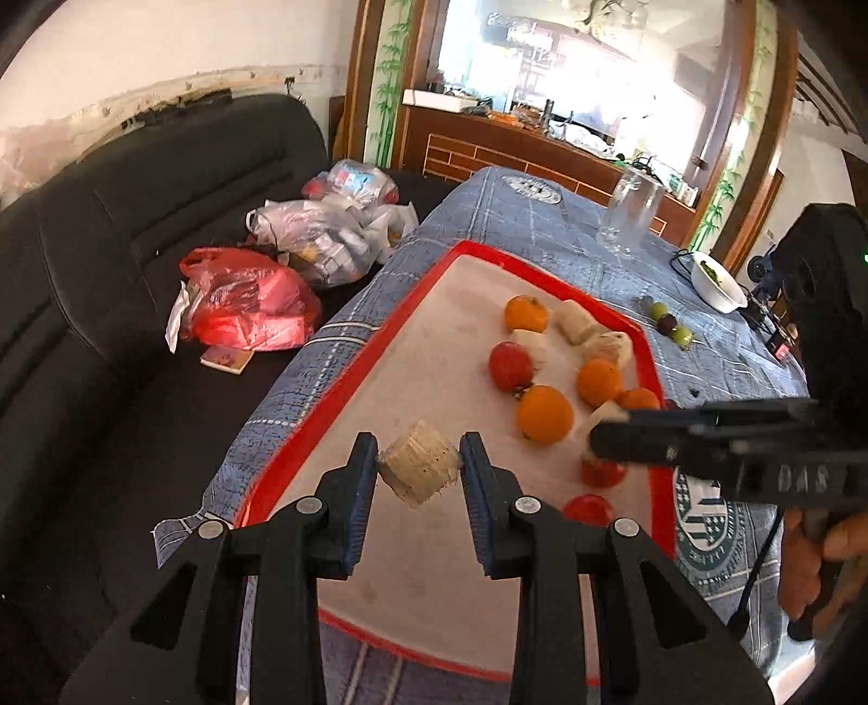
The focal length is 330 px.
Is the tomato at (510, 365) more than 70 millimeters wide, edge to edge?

No.

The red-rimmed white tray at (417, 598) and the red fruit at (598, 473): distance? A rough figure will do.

Roughly 116 millimeters in a straight line.

